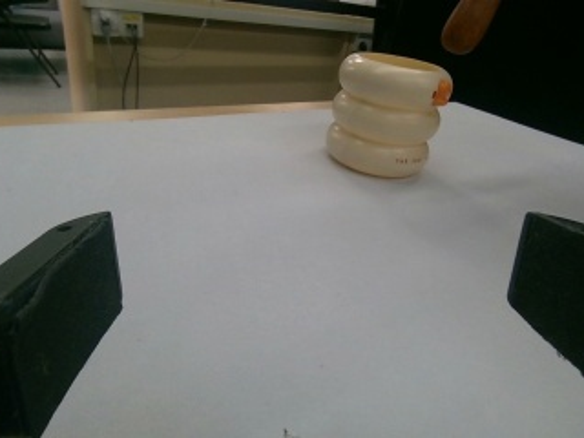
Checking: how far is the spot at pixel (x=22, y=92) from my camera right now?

It's 257.6 centimeters away.

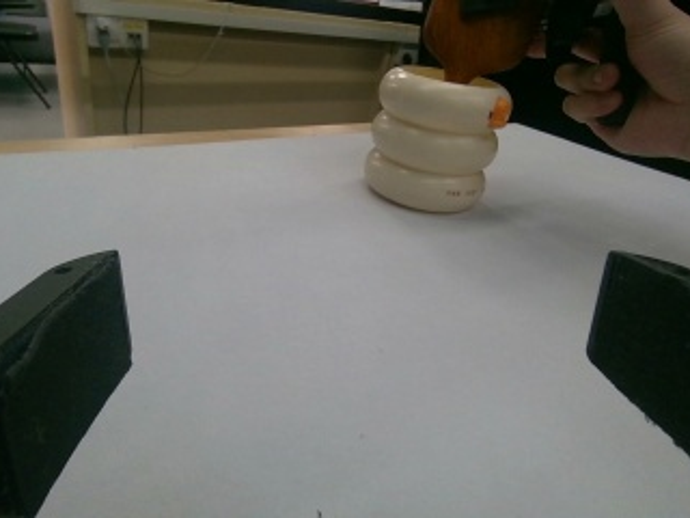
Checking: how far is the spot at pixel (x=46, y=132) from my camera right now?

It's 234.0 centimeters away.

